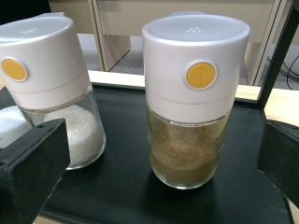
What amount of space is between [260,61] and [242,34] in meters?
1.51

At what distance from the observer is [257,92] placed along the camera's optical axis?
316 mm

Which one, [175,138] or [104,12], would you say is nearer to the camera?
[175,138]

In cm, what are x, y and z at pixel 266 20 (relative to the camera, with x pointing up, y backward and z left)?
(56.0, -124.7, -71.2)

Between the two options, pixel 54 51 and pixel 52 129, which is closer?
pixel 52 129

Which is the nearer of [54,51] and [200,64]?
[200,64]

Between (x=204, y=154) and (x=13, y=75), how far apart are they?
136 mm

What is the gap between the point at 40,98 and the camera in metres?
0.14

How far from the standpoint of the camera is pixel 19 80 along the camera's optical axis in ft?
0.41

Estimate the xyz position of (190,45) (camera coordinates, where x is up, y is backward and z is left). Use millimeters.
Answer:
(32, -97, -19)

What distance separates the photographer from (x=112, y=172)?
19.7cm

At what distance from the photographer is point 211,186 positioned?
18.2 centimetres

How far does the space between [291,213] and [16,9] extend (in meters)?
1.29

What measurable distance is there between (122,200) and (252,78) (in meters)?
1.57

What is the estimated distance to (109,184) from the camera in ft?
0.61

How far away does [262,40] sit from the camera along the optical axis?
1.31 metres

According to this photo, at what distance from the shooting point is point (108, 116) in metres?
0.26
